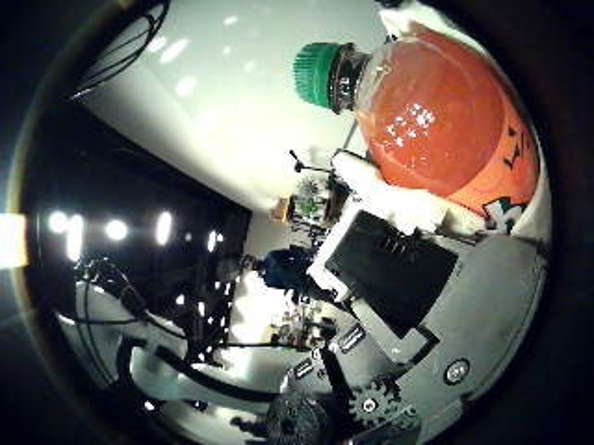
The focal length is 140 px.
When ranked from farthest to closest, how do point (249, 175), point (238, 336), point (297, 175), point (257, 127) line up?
point (238, 336), point (249, 175), point (297, 175), point (257, 127)

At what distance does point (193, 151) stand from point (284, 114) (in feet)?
5.03

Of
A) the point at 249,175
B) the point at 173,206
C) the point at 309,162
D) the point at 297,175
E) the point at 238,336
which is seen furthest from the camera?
the point at 238,336

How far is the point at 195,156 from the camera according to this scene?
5.749 ft

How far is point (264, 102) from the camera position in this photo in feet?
2.38

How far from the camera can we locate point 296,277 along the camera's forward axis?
1.52 m

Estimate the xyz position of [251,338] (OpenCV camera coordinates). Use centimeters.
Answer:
(-192.0, 536.4, 513.2)

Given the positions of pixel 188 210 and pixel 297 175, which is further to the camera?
pixel 188 210

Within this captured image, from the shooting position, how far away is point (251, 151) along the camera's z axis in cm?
137.7

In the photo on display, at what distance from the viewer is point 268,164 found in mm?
1599

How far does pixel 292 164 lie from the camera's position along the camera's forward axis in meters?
1.47

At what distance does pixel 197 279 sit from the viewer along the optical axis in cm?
368.7

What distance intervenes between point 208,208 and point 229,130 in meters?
3.68

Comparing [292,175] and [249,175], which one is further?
[249,175]

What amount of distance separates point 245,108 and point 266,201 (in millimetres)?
2905

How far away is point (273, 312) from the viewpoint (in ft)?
16.73

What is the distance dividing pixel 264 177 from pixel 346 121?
1.50 m

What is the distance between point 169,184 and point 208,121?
9.142 ft

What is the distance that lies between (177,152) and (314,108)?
2.21m

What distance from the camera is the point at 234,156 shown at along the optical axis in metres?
1.57

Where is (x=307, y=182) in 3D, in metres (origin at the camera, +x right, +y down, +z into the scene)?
(0.149, -0.423, 1.578)

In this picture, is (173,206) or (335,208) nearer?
(335,208)

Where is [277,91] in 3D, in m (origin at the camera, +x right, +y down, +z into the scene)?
(-0.092, -0.721, 0.624)
